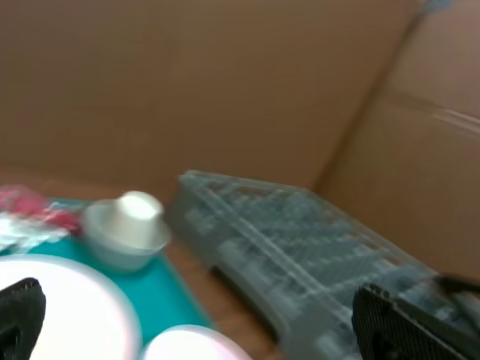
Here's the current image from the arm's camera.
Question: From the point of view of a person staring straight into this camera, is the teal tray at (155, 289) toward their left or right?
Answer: right

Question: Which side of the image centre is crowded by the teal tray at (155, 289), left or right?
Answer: left

